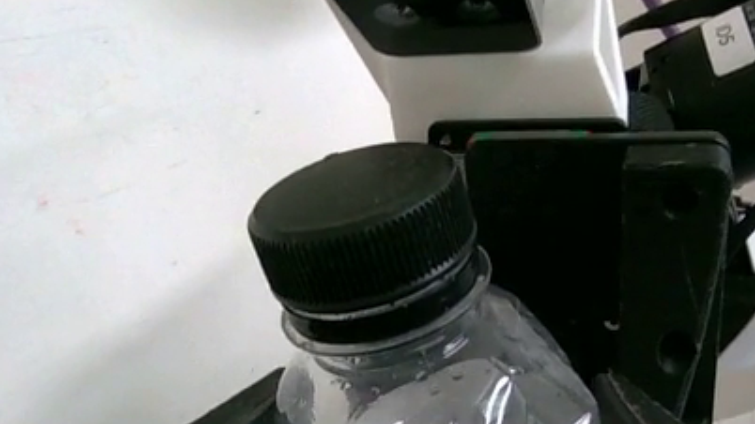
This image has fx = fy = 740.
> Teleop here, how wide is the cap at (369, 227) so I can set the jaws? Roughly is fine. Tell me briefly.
Measured across, the cap at (369, 227) comes to 3 centimeters.
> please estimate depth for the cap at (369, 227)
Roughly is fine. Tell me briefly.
The depth of the cap at (369, 227) is 11 centimeters.
